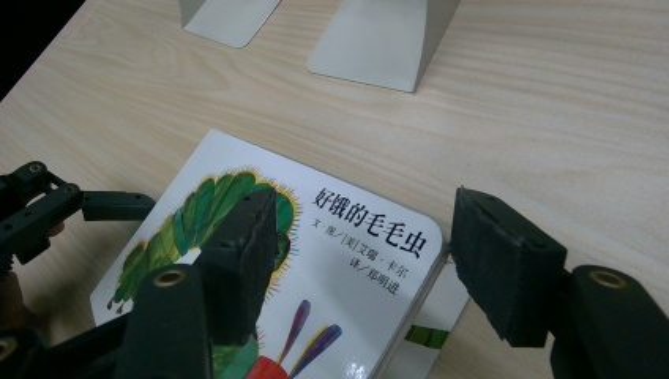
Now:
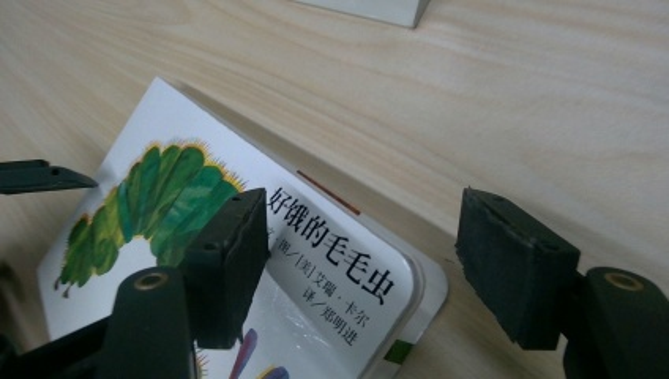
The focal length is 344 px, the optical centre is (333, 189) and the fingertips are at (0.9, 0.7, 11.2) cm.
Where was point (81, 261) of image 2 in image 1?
[135, 280]
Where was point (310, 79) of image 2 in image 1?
[334, 130]
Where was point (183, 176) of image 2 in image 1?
[236, 195]
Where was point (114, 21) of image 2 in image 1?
[156, 88]
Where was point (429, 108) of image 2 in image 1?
[430, 147]
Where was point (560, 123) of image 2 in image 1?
[525, 155]
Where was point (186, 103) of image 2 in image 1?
[239, 142]
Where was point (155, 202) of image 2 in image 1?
[210, 219]
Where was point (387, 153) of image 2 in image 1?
[401, 181]
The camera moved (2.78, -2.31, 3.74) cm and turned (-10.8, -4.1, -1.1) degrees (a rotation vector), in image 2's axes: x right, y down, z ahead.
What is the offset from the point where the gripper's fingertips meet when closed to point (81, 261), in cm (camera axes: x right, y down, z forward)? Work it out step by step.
In image 1: (135, 280)
Lens distortion: small
Without the rotation = (135, 280) rotated by (10.8, 4.1, 1.1) degrees = (171, 208)
Parallax in x = 171 - 81 = 90 px
Pixels from centre = 171 - 333 = -162 px
Depth = (focal length × move right - pixels from centre × move ahead) / parallax = (344 × 2.78 - (-162) × 3.74) / 90 = (956.32 - (-605.88)) / 90 = 1562.2 / 90 = 17.4 cm
Right of the camera ≈ -12.9 cm
Down from the camera ≈ 3.7 cm
From the fingertips = (right, down, depth) - fingertips = (-12.9, 3.7, 17.4) - (0.9, 0.7, 11.2) = (-13.8, 3.0, 6.2) cm
Is that point where the fingertips would close? no
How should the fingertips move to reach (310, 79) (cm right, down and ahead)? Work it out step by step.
In image 1: (334, 130)
Lens distortion: small
Without the rotation = (334, 130) rotated by (10.8, 4.1, 1.1) degrees = (361, 60)
Parallax in x = 361 - 310 = 51 px
Pixels from centre = 361 - 333 = 28 px
Depth = (focal length × move right - pixels from centre × move ahead) / parallax = (344 × 2.78 - 28 × 3.74) / 51 = (956.32 - 104.72) / 51 = 851.6 / 51 = 16.7 cm
Right of the camera = (x - centre x) × depth / focal length = (310 - 333) × 16.7 / 344 = -1.1 cm
Down from the camera = (y - centre y) × depth / focal length = (79 - 189) × 16.7 / 344 = -5.3 cm
From the fingertips = (right, down, depth) - fingertips = (-1.1, -5.3, 16.7) - (0.9, 0.7, 11.2) = (-2.0, -6.0, 5.5) cm
Is that point where the fingertips would close? no
